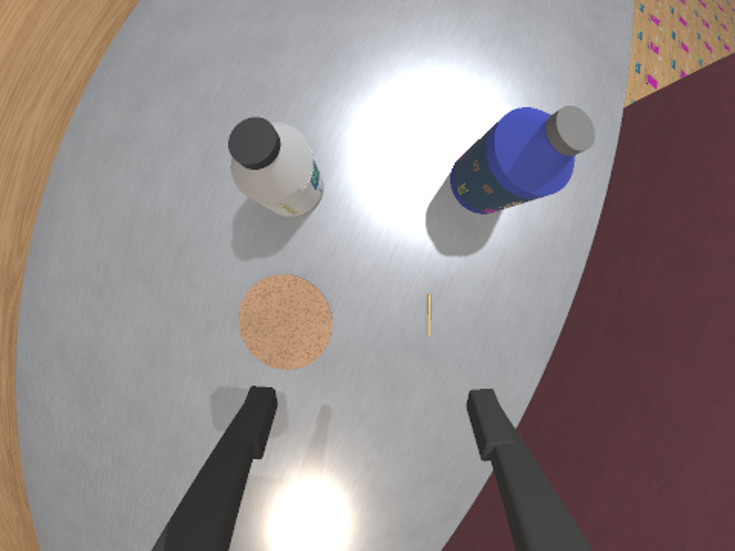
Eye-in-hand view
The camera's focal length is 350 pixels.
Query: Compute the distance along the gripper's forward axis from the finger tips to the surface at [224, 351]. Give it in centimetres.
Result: 20.4 centimetres
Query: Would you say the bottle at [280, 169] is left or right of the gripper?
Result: left
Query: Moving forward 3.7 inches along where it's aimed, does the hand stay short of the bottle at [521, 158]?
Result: yes
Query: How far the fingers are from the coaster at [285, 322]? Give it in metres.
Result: 0.256 metres
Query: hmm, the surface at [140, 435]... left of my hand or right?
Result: left
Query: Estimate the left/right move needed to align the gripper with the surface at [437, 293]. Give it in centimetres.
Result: right: 6.2 centimetres
